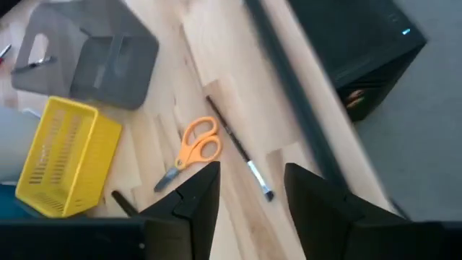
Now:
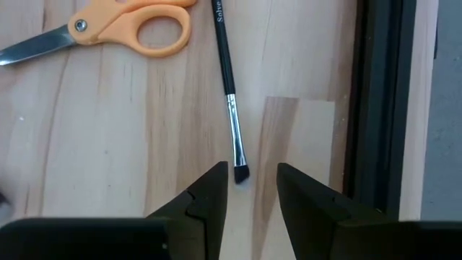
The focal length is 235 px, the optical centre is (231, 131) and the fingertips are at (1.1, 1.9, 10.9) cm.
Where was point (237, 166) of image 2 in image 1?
[266, 193]
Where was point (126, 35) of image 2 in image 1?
[197, 157]
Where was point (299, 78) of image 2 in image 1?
[276, 138]
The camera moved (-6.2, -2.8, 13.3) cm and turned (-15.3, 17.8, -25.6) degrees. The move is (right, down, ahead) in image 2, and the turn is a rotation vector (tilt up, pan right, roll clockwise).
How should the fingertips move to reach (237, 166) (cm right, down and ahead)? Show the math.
Match in image 1: (266, 193)
Lens distortion: small
Corrected for the turn = (266, 193) rotated by (15.3, -17.8, 25.6) degrees = (178, 123)
Parallax in x = 178 − 237 = -59 px
Pixels from centre = 178 − 231 = -53 px
Depth = (focal length × move right − pixels from centre × move ahead) ÷ parallax = (235 × (-6.2) − (-53) × 13.3) ÷ (-59) = (-1457 − (-704.9)) ÷ (-59) = -752.1 ÷ (-59) = 12.7 cm
Right of the camera = (x − centre x) × depth ÷ focal length = (237 − 231) × 12.7 ÷ 235 = 0.3 cm
Down from the camera = (y − centre y) × depth ÷ focal length = (166 − 131) × 12.7 ÷ 235 = 1.9 cm
Offset = (right, down, depth) − fingertips = (0.3, 1.9, 12.7) − (1.1, 1.9, 10.9) = (-0.8, 0.0, 1.8) cm
Between the fingers? no
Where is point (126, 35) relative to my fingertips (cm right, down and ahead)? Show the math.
Match in image 1: (197, 157)
Lens distortion: small
Corrected for the turn = (197, 157) rotated by (15.3, -17.8, 25.6) degrees = (123, 58)
Parallax in y = 58 − 35 = 23 px
Pixels from centre = 58 − 131 = -73 px
Depth = (focal length × move down − pixels from centre × move ahead) ÷ parallax = (235 × (-2.8) − (-73) × 13.3) ÷ 23 = (-658 − (-970.9)) ÷ 23 = 312.9 ÷ 23 = 13.6 cm
Right of the camera = (x − centre x) × depth ÷ focal length = (126 − 231) × 13.6 ÷ 235 = -6.1 cm
Down from the camera = (y − centre y) × depth ÷ focal length = (35 − 131) × 13.6 ÷ 235 = -5.6 cm
Offset = (right, down, depth) − fingertips = (-6.1, -5.6, 13.6) − (1.1, 1.9, 10.9) = (-7.2, -7.5, 2.7) cm
Between the fingers? no
